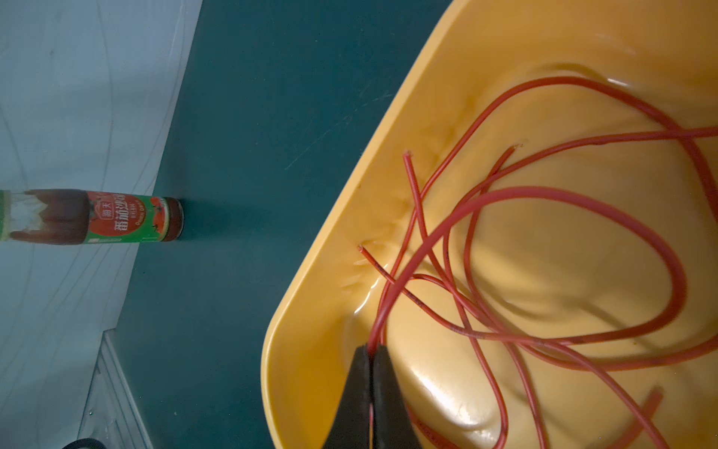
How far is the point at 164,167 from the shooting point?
1.165 feet

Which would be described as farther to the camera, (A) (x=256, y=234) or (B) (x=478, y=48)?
(A) (x=256, y=234)

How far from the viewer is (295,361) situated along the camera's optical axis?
0.149 m

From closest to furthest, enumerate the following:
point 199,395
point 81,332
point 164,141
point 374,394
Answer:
point 374,394, point 199,395, point 164,141, point 81,332

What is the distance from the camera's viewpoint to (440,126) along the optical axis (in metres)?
0.126

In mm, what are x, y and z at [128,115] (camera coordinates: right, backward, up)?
(-331, -340, 128)

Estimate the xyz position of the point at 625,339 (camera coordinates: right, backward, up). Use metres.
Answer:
(0.113, -0.112, -0.052)

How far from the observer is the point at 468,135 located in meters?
0.140

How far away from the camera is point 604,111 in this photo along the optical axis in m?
0.117

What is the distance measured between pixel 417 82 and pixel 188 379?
38.5cm

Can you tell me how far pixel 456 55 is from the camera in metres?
0.104

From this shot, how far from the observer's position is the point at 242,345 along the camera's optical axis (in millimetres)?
252

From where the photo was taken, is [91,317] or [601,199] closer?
[601,199]

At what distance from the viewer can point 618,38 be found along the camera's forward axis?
3.97 inches

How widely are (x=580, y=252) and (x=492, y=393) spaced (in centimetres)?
8.3

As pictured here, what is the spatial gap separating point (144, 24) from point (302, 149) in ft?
0.978

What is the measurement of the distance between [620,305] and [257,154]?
0.928ft
